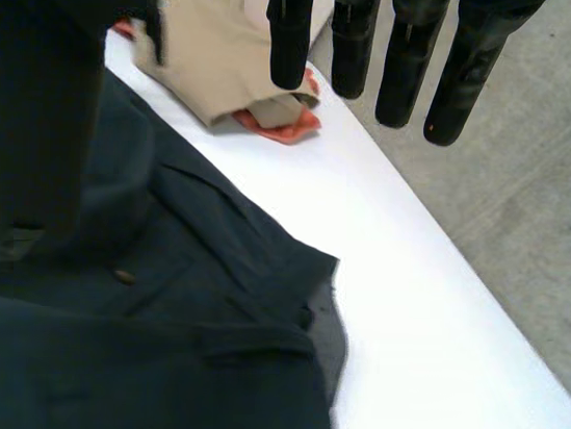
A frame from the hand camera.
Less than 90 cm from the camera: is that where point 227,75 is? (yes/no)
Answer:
yes
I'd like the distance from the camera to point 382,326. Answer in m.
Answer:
0.452 m
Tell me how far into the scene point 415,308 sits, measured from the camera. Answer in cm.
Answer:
51.2 cm
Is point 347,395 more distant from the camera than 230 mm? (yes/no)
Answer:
yes
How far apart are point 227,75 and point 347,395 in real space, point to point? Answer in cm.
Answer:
39.6 cm
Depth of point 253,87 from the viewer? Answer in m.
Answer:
0.529 m
